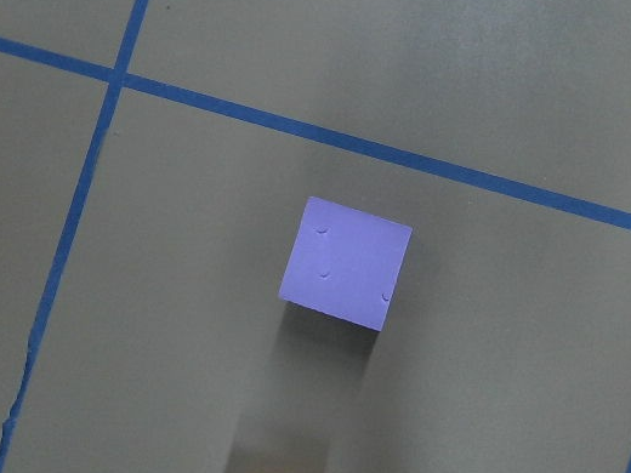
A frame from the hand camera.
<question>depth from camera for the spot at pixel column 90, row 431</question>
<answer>roughly 15.8 in</answer>
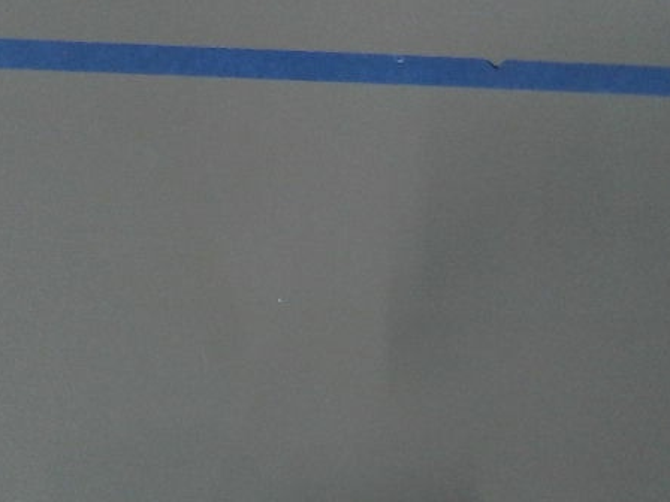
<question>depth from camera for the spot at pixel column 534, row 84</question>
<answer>roughly 9.5 in</answer>
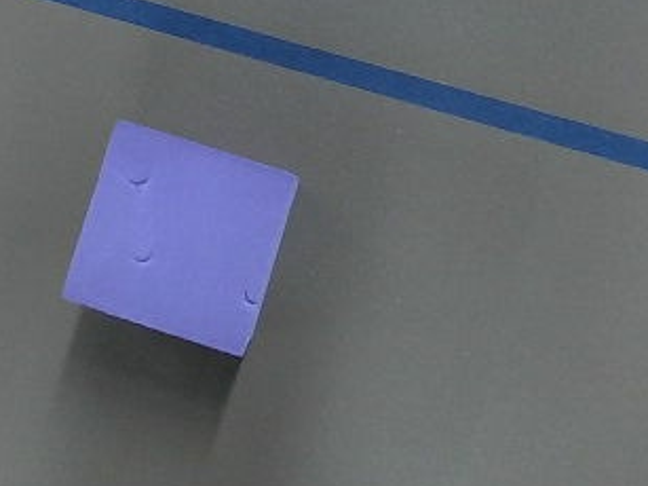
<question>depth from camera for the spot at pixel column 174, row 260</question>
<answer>roughly 12.2 in</answer>
